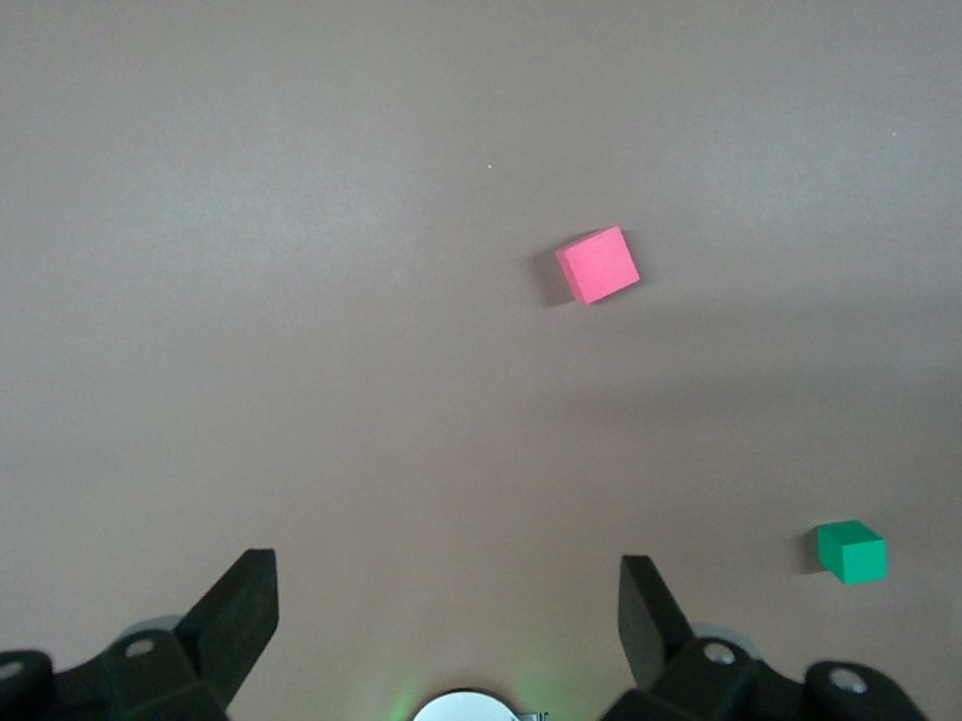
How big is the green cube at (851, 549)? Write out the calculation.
Real size ≈ 7.3 cm
Opposite edges: (851, 520), (851, 583)
Apparent size = 583 - 520 = 63 px
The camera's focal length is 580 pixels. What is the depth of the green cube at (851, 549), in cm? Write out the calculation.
Depth = focal length * real size / apparent size = 580 * 7.3 / 63 = 67.2 cm
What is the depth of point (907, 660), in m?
0.740
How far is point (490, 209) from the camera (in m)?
0.624
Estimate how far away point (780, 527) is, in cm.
70.1
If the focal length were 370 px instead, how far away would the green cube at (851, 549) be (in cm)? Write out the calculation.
Depth = focal length * real size / apparent size = 370 * 7.3 / 63 = 42.9 cm
